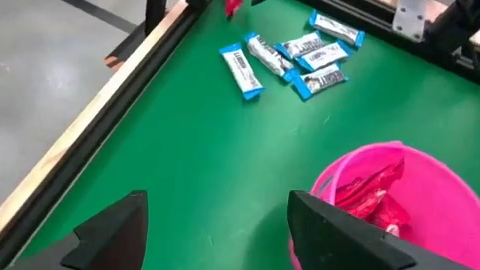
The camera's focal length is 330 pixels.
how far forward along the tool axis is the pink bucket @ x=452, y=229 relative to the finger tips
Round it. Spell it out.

six inches

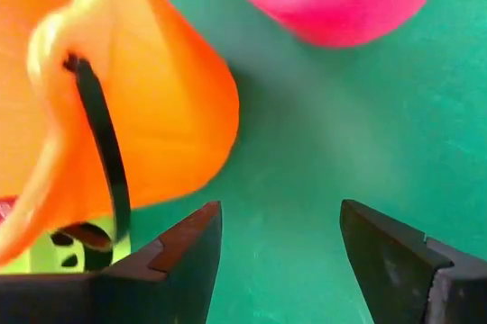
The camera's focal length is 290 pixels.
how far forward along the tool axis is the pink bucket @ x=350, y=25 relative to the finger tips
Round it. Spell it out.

three inches

